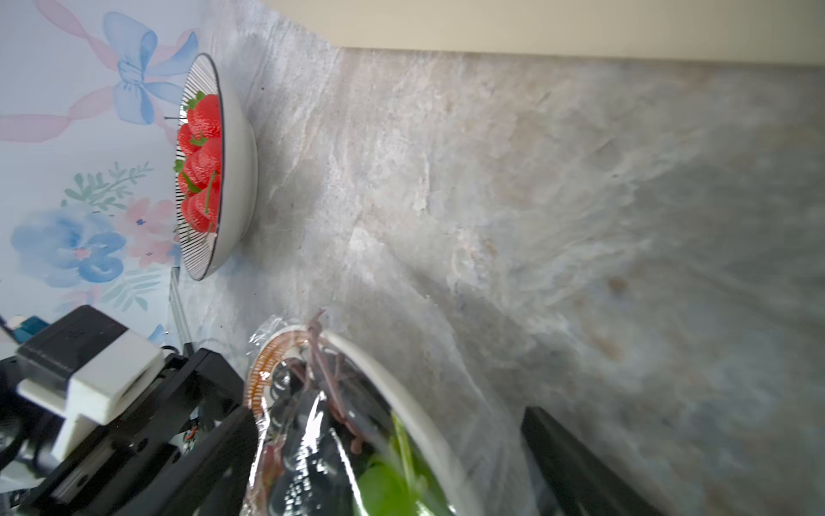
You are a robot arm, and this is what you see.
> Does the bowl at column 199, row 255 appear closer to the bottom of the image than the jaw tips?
no
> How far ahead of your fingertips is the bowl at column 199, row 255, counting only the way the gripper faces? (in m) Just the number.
0.22
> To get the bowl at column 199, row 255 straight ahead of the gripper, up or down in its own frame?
down
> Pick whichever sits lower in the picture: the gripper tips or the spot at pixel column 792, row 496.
the spot at pixel column 792, row 496
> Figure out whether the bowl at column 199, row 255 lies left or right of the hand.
left
